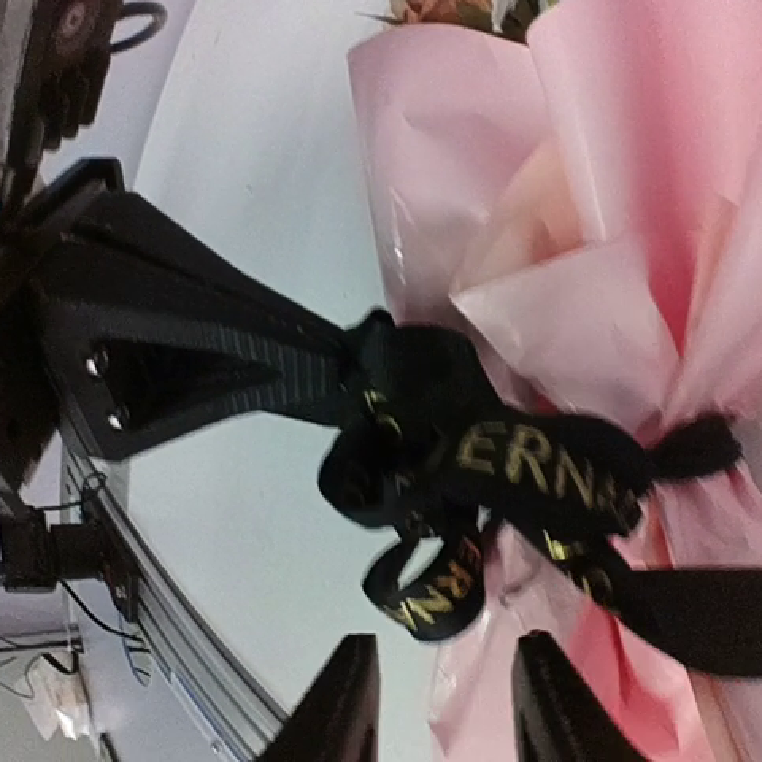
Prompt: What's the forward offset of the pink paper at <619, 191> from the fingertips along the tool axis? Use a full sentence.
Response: Ignoring sideways offset, the pink paper at <619, 191> is ahead of the fingertips along the gripper's axis by 65 millimeters.

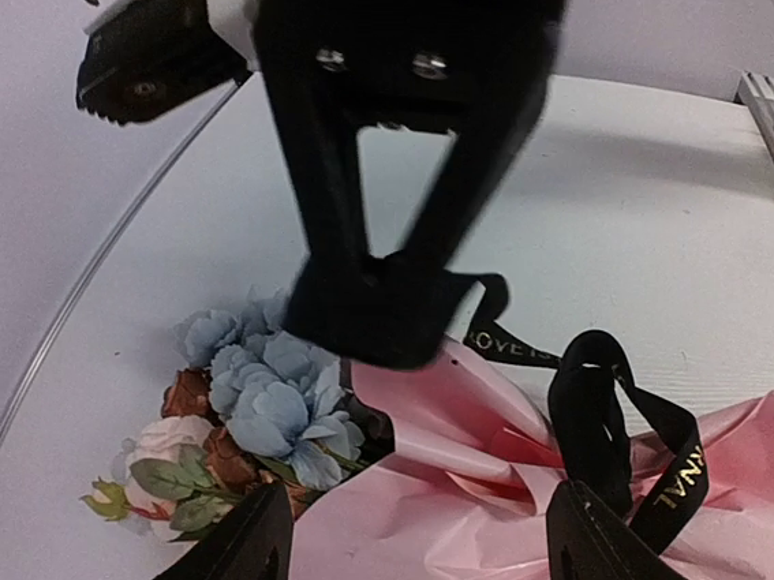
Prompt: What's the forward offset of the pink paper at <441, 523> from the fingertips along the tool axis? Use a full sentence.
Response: Ignoring sideways offset, the pink paper at <441, 523> is ahead of the fingertips along the gripper's axis by 55 millimeters.

